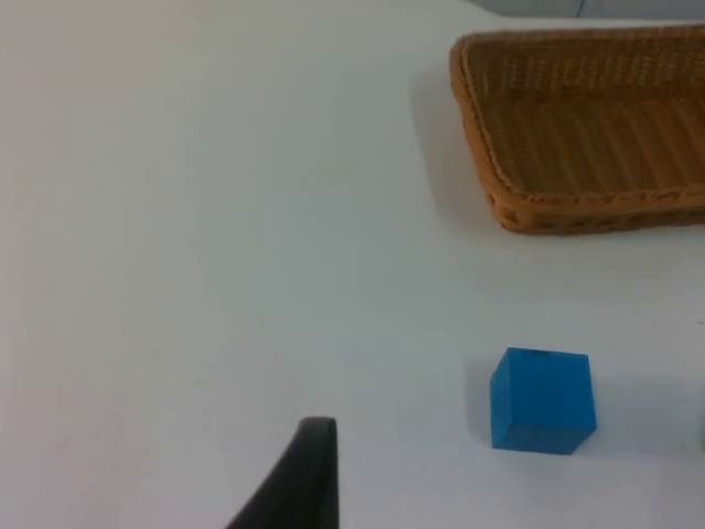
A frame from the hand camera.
What distance is pixel column 592, row 499 from the camera at (millimeters)? -> 415 mm
Find a wicker basket. Give the pixel, then the depth in millimeters. -> column 572, row 120, 588 mm
